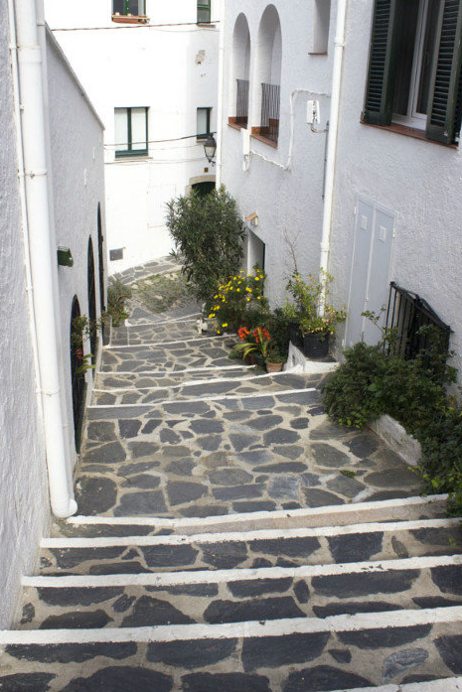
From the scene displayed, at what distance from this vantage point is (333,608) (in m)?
4.04

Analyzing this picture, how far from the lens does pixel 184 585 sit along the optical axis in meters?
4.21

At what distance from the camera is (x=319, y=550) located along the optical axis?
480 centimetres

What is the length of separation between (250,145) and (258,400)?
6927 mm

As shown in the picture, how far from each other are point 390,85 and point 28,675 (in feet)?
20.8

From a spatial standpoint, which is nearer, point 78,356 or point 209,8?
point 78,356

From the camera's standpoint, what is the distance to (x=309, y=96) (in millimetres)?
9991

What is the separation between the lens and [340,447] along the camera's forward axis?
6.90m

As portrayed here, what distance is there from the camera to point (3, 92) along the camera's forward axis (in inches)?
154

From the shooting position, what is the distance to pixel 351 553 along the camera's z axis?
15.6 feet

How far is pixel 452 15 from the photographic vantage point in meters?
5.80

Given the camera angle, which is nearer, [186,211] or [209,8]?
[186,211]

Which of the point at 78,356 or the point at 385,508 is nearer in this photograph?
the point at 385,508

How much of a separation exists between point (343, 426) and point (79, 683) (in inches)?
178

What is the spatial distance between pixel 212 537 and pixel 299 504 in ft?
4.04

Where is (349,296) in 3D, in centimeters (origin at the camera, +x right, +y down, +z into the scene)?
(152, -64, 872)

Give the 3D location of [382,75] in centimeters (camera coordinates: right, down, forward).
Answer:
(160, -286, 719)

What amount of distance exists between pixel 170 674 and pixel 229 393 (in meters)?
5.74

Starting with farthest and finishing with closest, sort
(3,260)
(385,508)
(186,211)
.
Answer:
(186,211)
(385,508)
(3,260)

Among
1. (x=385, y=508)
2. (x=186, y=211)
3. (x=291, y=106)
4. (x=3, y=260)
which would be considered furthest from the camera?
(x=186, y=211)

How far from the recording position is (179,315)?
15696 millimetres

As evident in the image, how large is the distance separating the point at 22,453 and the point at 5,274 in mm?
1118

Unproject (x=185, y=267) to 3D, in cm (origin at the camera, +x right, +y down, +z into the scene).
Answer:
(-102, -176, 1527)
